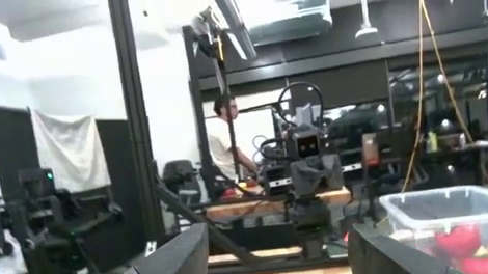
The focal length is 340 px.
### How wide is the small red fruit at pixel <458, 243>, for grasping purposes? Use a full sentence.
Edge to edge, the small red fruit at pixel <458, 243> spans 5.9 centimeters.

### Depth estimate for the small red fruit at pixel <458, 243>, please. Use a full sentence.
The small red fruit at pixel <458, 243> sits 46.9 centimeters from the camera.

